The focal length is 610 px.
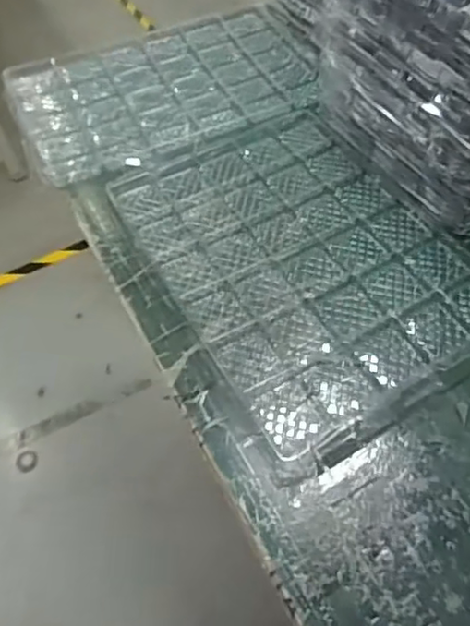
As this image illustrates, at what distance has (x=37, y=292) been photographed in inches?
68.39

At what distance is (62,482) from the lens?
138.3cm

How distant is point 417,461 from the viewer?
51.8 centimetres

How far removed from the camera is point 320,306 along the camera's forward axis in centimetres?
63.8

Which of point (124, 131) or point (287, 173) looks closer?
point (287, 173)

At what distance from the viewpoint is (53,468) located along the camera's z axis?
140.7 centimetres

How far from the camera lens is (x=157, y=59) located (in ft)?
3.194

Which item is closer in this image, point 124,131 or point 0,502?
point 124,131

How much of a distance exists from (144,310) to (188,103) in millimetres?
379

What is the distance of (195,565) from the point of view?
119.5 centimetres

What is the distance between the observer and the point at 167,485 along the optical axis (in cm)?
129.4

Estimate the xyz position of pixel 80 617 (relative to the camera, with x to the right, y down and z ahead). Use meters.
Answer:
(-0.279, 0.561, 1.196)

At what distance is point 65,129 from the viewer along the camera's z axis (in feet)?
2.928

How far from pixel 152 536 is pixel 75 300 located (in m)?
0.689

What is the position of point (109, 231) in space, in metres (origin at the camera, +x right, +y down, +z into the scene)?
(-0.146, -0.098, 0.745)

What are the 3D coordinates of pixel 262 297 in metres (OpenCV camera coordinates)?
(0.031, -0.017, 0.655)

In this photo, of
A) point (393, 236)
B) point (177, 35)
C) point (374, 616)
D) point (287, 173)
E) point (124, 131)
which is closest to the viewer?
point (374, 616)

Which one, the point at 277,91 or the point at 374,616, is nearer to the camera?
the point at 374,616

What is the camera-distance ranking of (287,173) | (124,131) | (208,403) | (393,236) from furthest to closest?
(124,131), (287,173), (393,236), (208,403)

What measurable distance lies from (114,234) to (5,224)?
1233 millimetres

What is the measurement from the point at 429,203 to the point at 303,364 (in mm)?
256

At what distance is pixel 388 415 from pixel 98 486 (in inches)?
37.33

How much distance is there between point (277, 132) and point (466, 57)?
1.055 feet
